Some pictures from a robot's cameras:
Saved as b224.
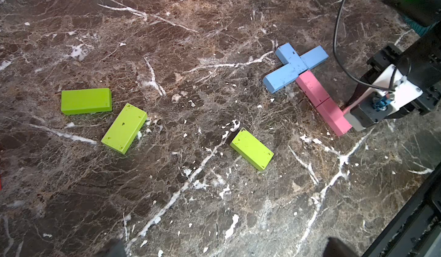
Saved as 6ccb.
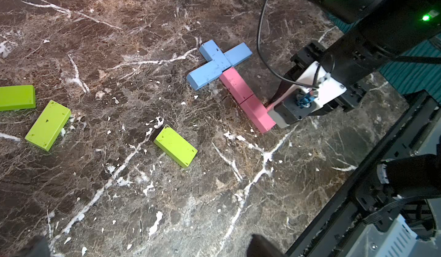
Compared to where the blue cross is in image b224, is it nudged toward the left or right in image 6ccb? left
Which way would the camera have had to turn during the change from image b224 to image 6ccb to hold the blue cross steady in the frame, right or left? left
